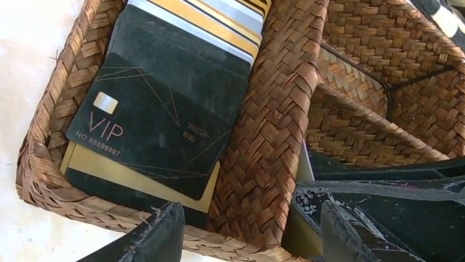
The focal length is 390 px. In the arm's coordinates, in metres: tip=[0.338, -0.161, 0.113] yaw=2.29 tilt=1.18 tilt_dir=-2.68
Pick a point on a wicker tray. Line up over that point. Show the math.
Wicker tray: pixel (241, 238)
Going straight down, the gripper lands at: (164, 228)
Gap right in the picture ~ 0.020 m
Gap up in the picture ~ -0.007 m
Picture right, in the arm's axes = (cos(yaw), sin(yaw)) = (cos(2.29), sin(2.29)) = (-0.659, 0.752)
Picture up, in the arm's axes = (-sin(yaw), cos(yaw)) = (-0.752, -0.659)
Move = gap right * picture right + gap up * picture up = 0.020 * (-0.659, 0.752) + (-0.007) * (-0.752, -0.659) = (-0.008, 0.020) m
Target = tip + move = (0.338, -0.161) + (-0.008, 0.020) = (0.330, -0.141) m
Length of the move = sqrt((-0.008)**2 + 0.020**2) = 0.022 m
Lined up before moving (within 0.02 m)? 0.022 >= 0.02, so no
